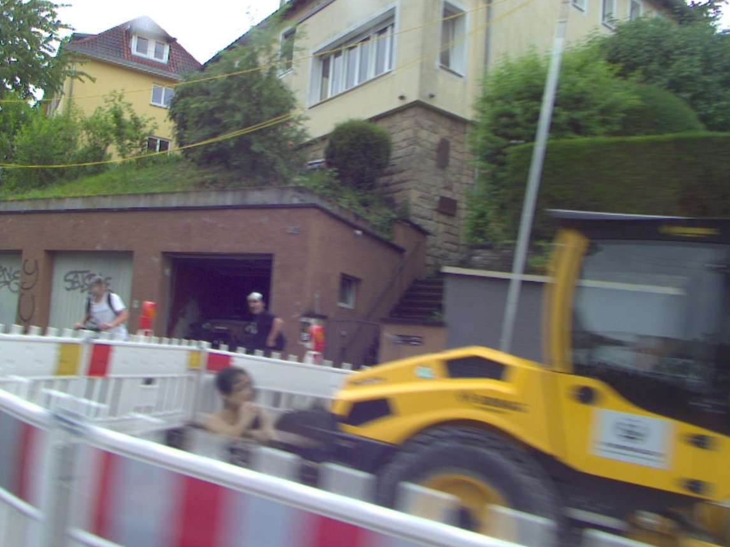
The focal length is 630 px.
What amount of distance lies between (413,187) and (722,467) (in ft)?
38.1

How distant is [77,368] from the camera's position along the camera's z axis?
197 inches

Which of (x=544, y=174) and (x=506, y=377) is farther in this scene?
(x=544, y=174)

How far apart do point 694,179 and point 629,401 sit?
535 cm

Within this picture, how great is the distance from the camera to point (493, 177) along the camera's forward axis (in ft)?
37.9

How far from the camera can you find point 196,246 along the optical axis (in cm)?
1051

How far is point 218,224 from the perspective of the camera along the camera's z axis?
1042cm

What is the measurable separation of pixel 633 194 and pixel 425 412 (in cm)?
557

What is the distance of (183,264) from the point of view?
38.2 feet

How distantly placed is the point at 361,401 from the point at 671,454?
206 cm

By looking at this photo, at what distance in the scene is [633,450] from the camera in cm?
431

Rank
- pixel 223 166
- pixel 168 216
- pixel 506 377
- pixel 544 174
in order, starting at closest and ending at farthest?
1. pixel 506 377
2. pixel 544 174
3. pixel 168 216
4. pixel 223 166

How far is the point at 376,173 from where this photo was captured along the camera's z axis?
14904mm

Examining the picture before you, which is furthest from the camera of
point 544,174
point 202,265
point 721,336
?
point 202,265

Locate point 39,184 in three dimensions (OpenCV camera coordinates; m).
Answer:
(-8.37, -2.24, 15.20)

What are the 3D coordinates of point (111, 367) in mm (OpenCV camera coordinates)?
(-2328, 829, 5469)

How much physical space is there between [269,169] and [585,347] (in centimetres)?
907

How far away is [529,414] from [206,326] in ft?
26.5

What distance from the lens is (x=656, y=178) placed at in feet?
28.9

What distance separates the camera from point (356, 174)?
1449 centimetres

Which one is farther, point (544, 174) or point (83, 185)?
point (83, 185)

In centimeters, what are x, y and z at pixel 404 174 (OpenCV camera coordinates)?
(88, -231, 1558)

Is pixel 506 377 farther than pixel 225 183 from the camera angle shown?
No
